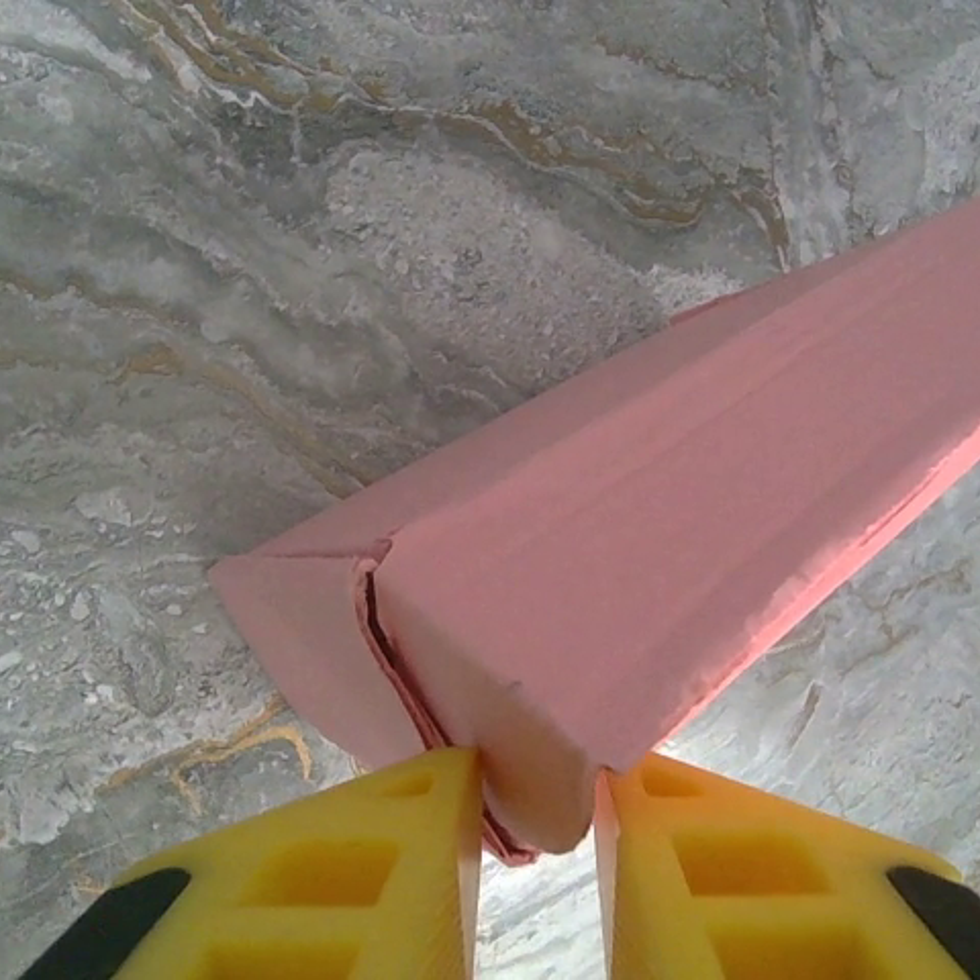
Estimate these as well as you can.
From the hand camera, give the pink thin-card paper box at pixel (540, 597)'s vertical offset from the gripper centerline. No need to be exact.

Up 1 inch

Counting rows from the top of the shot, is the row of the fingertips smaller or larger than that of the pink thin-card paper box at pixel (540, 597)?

Larger

